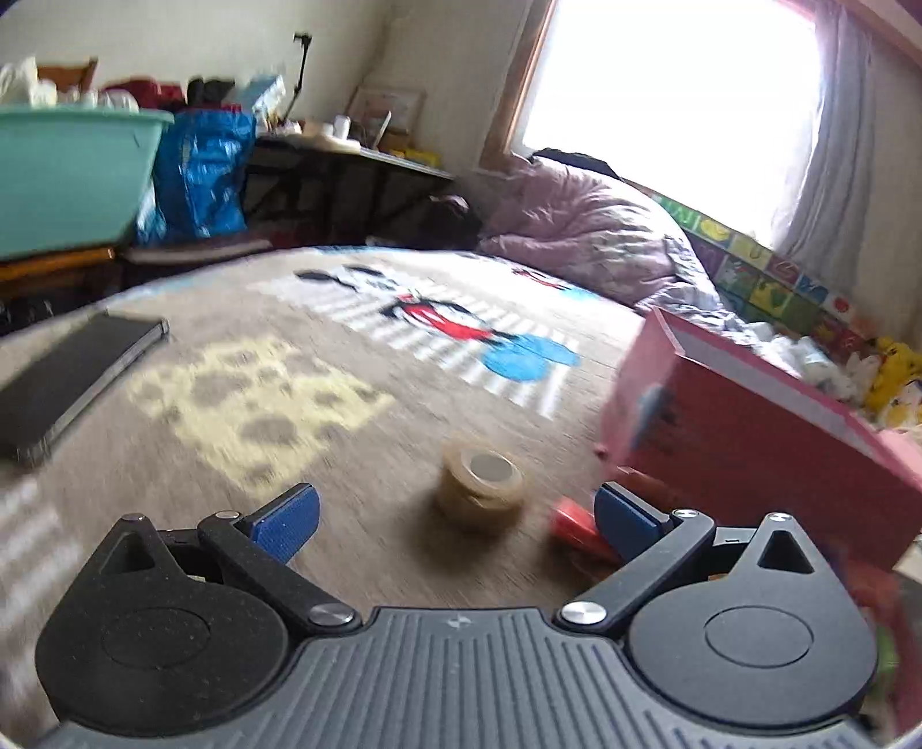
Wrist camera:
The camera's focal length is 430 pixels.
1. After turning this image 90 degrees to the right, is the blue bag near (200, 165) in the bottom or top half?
Top.
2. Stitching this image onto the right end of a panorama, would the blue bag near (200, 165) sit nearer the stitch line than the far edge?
Yes.
